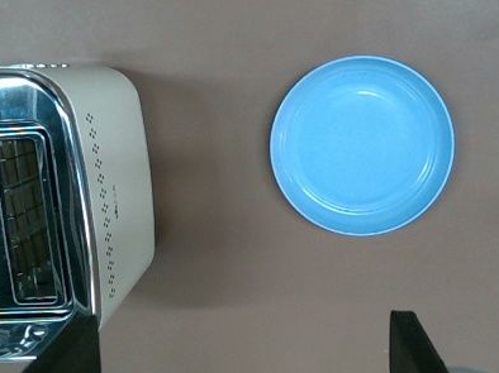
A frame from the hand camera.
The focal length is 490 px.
(1) What offset, measured in the gripper's frame, separates the fingertips from the toaster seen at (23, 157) in mm? Leave out the unit. Positive means right and down and forward.
Solution: -202, -24, 243
